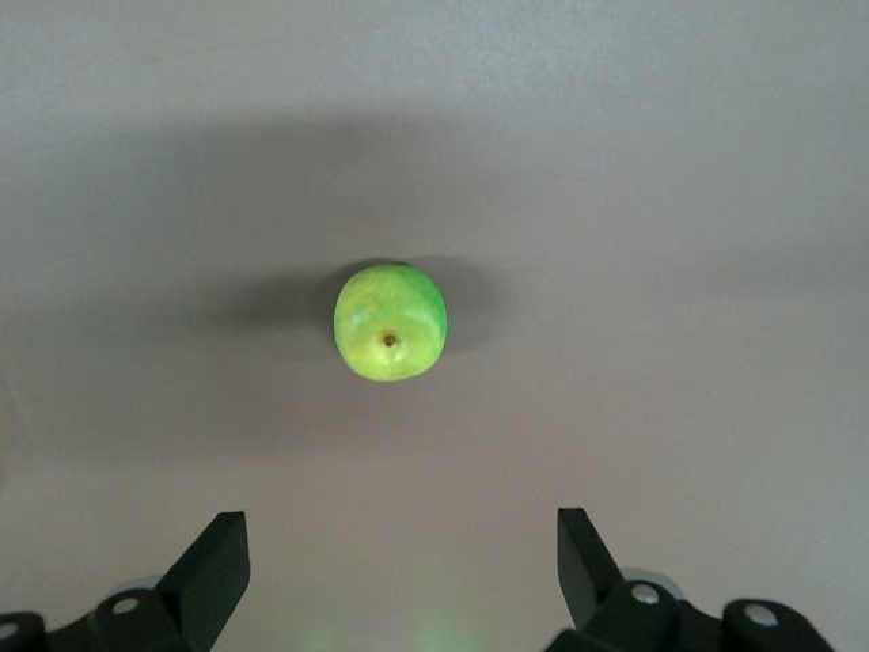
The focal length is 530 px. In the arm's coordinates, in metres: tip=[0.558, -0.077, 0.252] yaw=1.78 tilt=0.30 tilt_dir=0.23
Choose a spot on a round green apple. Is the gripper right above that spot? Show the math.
Round green apple: at (391, 321)
Going straight down, the gripper lands at: (416, 295)
Error right in the image: about -0.016 m
Error up in the image: about -0.014 m
Image right, in the arm's axes = (cos(yaw), sin(yaw)) = (cos(1.78), sin(1.78)) = (-0.208, 0.978)
Image up, in the arm's axes = (-sin(yaw), cos(yaw)) = (-0.978, -0.208)
Move = error right * image right + error up * image up = -0.016 * (-0.208, 0.978) + (-0.014) * (-0.978, -0.208) = (0.017, -0.013) m
New position = tip + move = (0.558, -0.077) + (0.017, -0.013) = (0.575, -0.090) m
Length of the move = sqrt(0.017^2 + (-0.013)^2) = 0.021 m
Lined up (within 0.02 m)? 0.021 >= 0.02, so no
